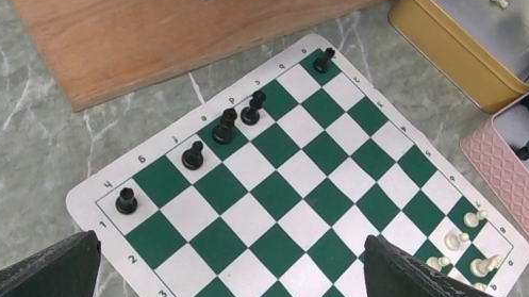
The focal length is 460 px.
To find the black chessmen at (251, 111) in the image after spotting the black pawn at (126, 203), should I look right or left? Right
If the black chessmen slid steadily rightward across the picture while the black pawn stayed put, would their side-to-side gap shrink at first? No
